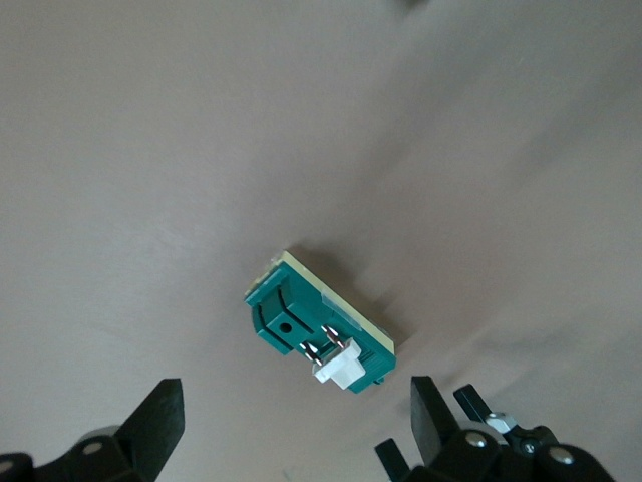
The sideways correction needed to align the end effector with the switch @ (316, 325) is 0.3 inches right.
